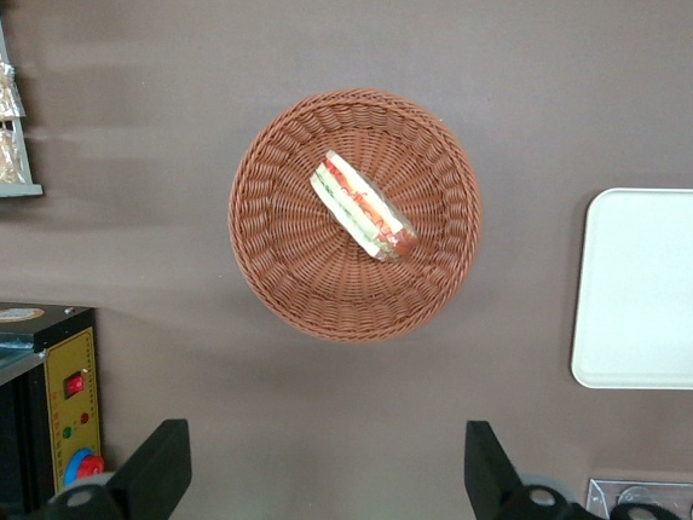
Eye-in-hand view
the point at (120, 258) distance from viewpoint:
0.625 m
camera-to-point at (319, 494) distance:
0.664 m
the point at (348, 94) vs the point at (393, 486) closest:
the point at (348, 94)
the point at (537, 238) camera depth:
0.590 m
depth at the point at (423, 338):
0.619 m
